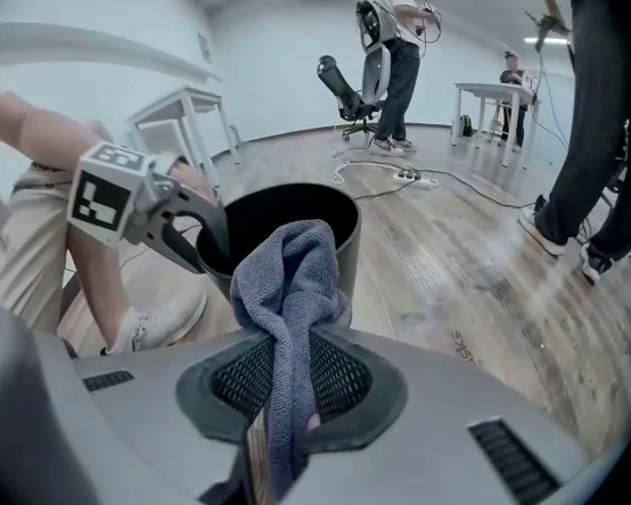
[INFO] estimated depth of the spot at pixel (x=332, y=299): 11 centimetres
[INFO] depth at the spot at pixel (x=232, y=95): 228 centimetres
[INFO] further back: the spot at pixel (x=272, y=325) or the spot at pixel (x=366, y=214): The spot at pixel (x=366, y=214)
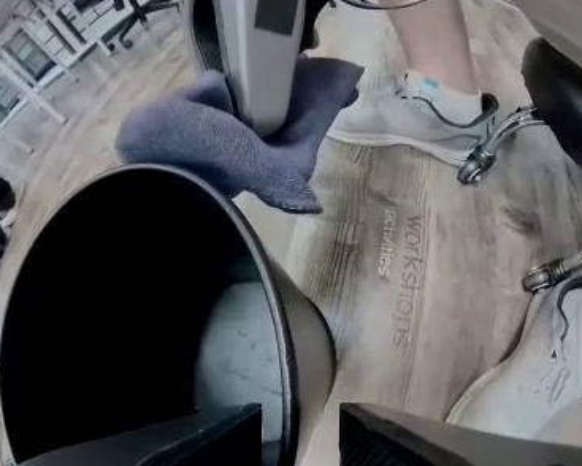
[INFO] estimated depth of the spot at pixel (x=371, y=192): 37 centimetres
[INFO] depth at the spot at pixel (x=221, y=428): 6 centimetres
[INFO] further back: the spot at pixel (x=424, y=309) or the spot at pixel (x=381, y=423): The spot at pixel (x=424, y=309)
